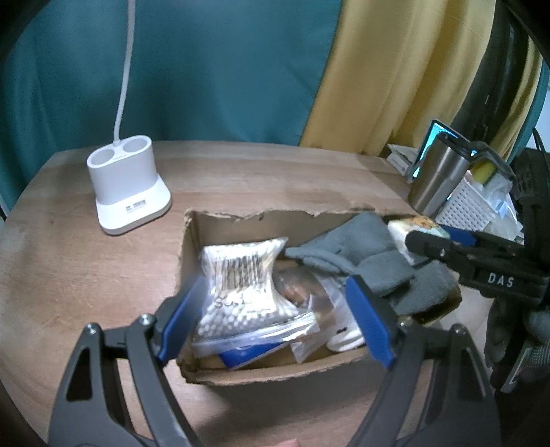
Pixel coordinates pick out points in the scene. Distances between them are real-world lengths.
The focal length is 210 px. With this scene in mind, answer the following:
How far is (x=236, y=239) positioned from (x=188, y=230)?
0.047 metres

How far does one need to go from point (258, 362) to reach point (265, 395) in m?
0.031

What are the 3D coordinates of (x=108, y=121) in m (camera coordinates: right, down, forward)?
(-0.326, -0.198, 0.283)

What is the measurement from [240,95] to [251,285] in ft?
1.084

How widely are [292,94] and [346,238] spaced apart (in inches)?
11.69

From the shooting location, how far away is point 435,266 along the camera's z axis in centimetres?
12.2

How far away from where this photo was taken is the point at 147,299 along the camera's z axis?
162 millimetres

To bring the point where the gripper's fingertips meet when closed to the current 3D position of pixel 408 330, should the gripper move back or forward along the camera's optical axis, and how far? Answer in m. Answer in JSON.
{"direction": "back", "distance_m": 0.068}

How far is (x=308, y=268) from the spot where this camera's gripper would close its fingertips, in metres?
0.046

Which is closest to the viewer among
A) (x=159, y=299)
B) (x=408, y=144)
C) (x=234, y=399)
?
(x=234, y=399)

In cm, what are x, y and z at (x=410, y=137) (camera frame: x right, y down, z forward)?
(38.7, -24.3, 47.2)

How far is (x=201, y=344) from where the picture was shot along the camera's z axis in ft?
0.404

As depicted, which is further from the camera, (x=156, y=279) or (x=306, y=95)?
(x=306, y=95)

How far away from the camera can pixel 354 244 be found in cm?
17.9

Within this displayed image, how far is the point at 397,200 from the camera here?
0.366 metres

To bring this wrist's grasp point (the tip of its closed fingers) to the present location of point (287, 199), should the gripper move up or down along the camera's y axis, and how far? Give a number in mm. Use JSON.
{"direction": "up", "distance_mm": 68}

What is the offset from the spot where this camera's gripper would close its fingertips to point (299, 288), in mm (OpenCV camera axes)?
(19, 14, 19)

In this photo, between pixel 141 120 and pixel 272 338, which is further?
pixel 141 120

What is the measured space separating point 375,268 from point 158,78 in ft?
1.342

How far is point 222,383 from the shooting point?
0.080m

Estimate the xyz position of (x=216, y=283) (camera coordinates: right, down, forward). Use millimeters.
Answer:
(-41, 43, 139)

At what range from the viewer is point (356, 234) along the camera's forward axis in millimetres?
183

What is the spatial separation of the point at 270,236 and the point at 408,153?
0.475 meters

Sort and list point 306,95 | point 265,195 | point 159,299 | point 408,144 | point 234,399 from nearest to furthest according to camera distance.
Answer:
point 234,399
point 159,299
point 265,195
point 306,95
point 408,144

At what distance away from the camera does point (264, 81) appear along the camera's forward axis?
12.19 inches

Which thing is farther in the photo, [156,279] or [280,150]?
[280,150]

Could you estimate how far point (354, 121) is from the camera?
1.292ft
